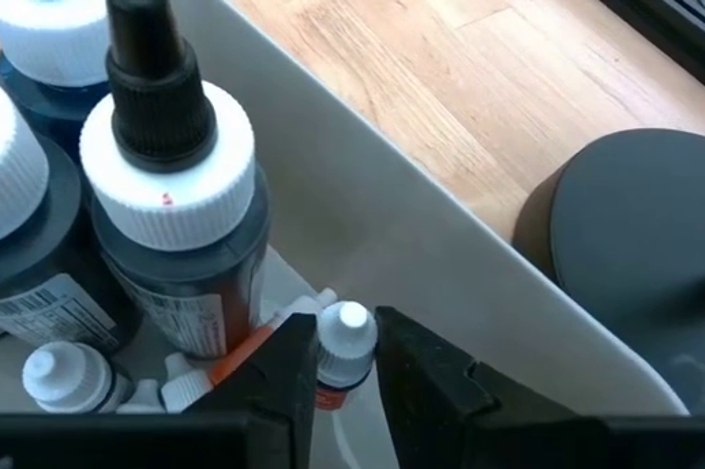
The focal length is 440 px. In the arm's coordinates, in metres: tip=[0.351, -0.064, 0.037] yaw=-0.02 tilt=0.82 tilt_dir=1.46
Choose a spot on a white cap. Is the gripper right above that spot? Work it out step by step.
White cap: at (51, 33)
Where the gripper would land: (346, 321)
Error right in the picture ≈ -0.061 m
Error up in the picture ≈ 0.037 m
Picture right, in the arm's axes = (cos(yaw), sin(yaw)) = (cos(-0.02), sin(-0.02)) = (1.000, -0.020)
Picture up, in the arm's axes = (-sin(yaw), cos(yaw)) = (0.020, 1.000)
Move = error right * picture right + error up * picture up = -0.061 * (1.000, -0.020) + 0.037 * (0.020, 1.000) = (-0.060, 0.038) m
Target = tip + move = (0.351, -0.064) + (-0.060, 0.038) = (0.291, -0.026) m
Distance to move = sqrt((-0.060)^2 + 0.038^2) = 0.071 m
Lined up (within 0.02 m)? 0.071 >= 0.02, so no
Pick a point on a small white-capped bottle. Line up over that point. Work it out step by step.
Small white-capped bottle: at (75, 383)
Where the gripper would land: (346, 321)
Error right in the picture ≈ -0.066 m
Error up in the picture ≈ -0.014 m
Picture right, in the arm's axes = (cos(yaw), sin(yaw)) = (cos(-0.02), sin(-0.02)) = (1.000, -0.020)
Picture up, in the arm's axes = (-sin(yaw), cos(yaw)) = (0.020, 1.000)
Move = error right * picture right + error up * picture up = -0.066 * (1.000, -0.020) + (-0.014) * (0.020, 1.000) = (-0.066, -0.013) m
Target = tip + move = (0.351, -0.064) + (-0.066, -0.013) = (0.285, -0.077) m
Distance to move = sqrt((-0.066)^2 + (-0.013)^2) = 0.067 m
Lined up before the move (within 0.02 m)? 0.067 >= 0.02, so no
